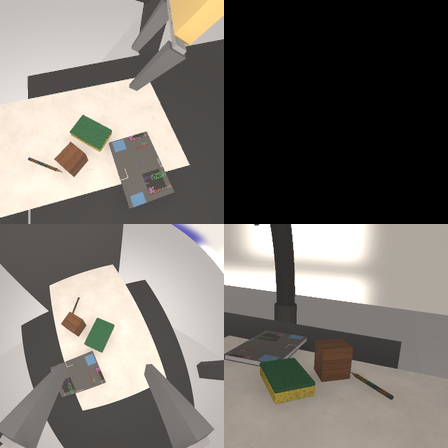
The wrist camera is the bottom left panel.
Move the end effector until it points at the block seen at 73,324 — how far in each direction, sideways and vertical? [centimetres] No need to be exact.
left 11 cm, up 1 cm
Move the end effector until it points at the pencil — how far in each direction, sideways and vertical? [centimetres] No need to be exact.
left 13 cm, up 8 cm
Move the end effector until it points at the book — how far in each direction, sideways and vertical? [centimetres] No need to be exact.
left 9 cm, down 17 cm
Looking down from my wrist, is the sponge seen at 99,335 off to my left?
yes
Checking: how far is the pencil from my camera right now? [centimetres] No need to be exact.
44 cm
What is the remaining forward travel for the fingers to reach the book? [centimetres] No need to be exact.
22 cm
